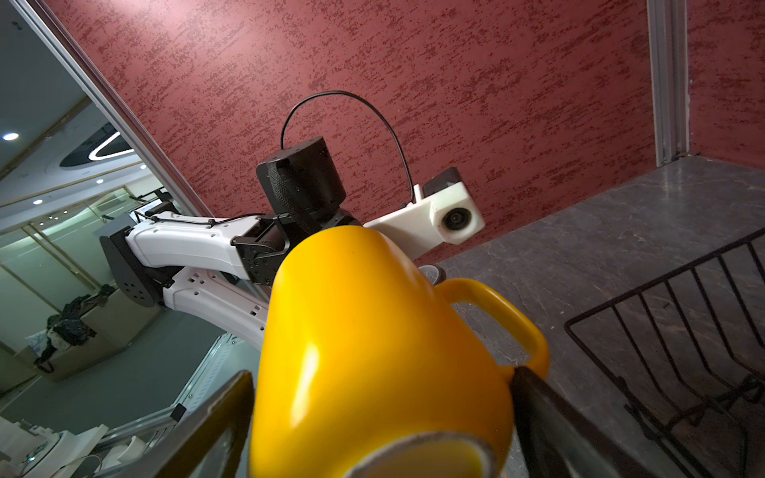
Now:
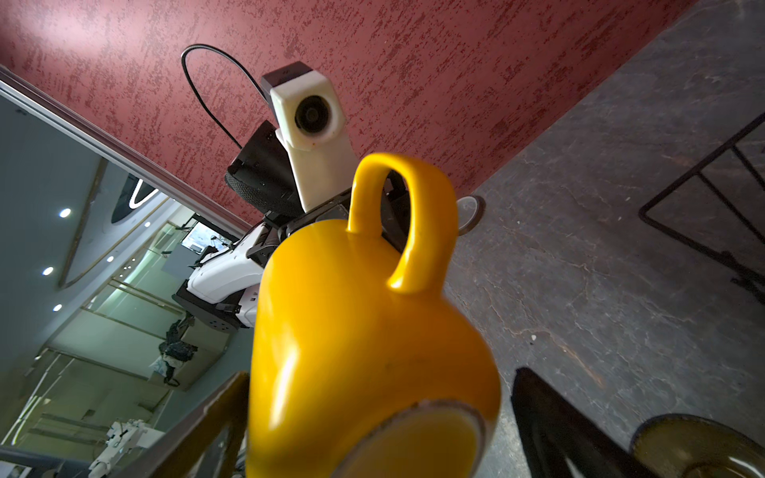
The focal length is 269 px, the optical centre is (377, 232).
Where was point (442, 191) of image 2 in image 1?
moved
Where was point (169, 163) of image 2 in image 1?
[158, 133]
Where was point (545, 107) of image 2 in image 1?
[514, 213]
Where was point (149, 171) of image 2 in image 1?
[134, 132]
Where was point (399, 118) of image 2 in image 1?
[391, 175]
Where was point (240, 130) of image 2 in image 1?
[242, 130]
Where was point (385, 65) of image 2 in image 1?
[392, 128]
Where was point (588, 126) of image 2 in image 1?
[543, 240]
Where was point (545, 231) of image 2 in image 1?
[490, 319]
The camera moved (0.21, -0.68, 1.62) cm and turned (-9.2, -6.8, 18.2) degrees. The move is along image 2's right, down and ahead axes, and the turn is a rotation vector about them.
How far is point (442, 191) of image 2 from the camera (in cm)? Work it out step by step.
Match in image 1: it moved, so can't triangulate
Estimated depth ≈ 7.8 cm
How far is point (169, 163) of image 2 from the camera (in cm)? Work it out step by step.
Match in image 1: (158, 133)
Lens distortion: small
With the camera's turn undone = (158, 133) rotated by (9.2, 6.8, -18.2) degrees = (172, 161)
Disparity in x = 172 - 169 = 3 px, too small to triangulate
Estimated depth ≈ 62.3 cm
